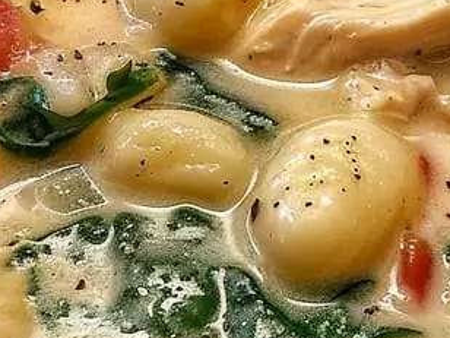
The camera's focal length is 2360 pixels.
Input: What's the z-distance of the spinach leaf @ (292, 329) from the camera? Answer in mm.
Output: 326 mm
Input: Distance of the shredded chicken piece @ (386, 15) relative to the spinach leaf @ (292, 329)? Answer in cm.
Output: 5.6 cm
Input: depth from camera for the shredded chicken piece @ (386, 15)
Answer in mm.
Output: 359 mm
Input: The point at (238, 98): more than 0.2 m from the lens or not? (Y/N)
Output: Y
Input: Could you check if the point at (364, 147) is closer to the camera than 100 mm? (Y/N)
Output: N
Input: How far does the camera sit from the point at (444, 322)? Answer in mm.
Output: 325 mm
